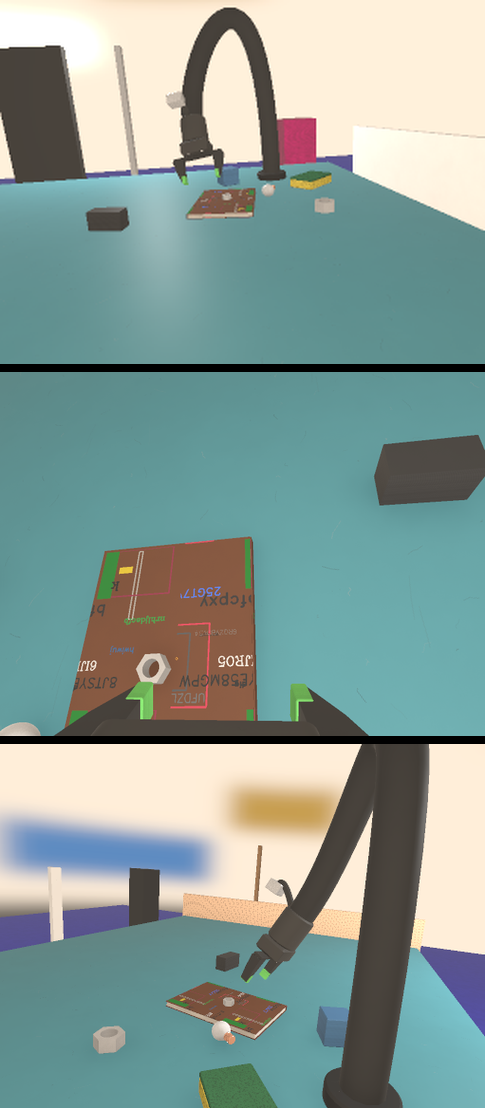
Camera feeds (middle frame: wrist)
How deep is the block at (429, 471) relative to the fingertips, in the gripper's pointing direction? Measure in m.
0.060 metres
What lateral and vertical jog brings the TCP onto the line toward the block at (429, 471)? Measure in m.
right: 0.148 metres, then up: 0.138 metres
